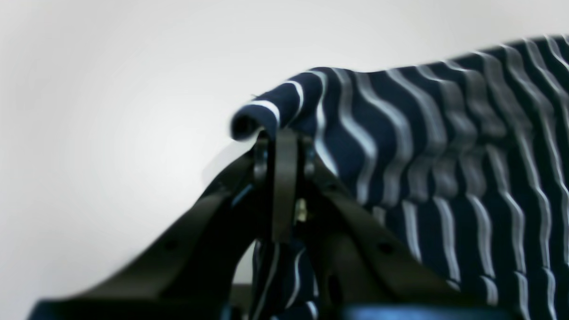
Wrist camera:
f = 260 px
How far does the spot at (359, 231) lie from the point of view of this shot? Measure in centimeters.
6.9 centimeters
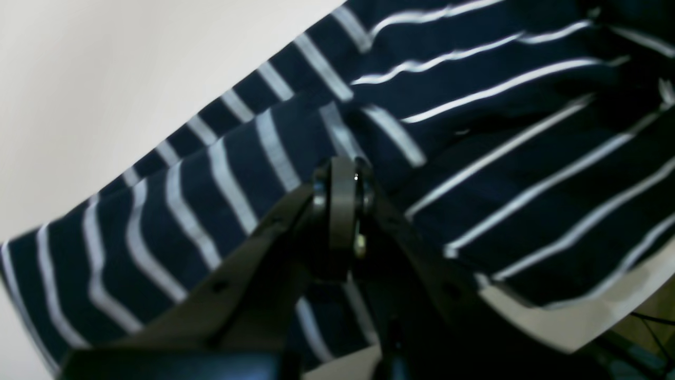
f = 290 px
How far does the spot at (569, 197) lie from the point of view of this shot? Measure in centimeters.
16.1 centimeters
